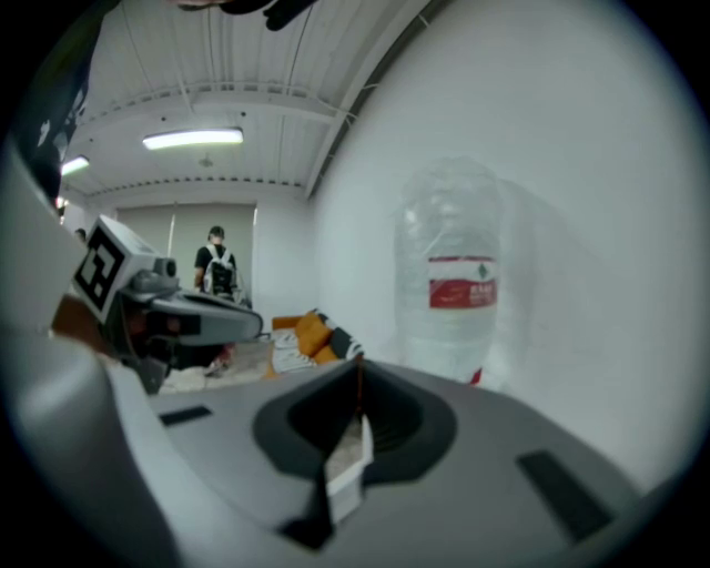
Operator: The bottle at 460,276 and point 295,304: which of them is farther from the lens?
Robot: Point 295,304.
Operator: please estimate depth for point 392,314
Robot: 840 millimeters.
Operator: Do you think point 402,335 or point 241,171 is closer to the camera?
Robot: Point 402,335.
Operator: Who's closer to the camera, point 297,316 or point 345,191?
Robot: Point 345,191.
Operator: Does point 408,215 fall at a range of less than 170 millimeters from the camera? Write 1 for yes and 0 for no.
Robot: 0
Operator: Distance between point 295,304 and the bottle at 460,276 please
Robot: 2991 millimeters.
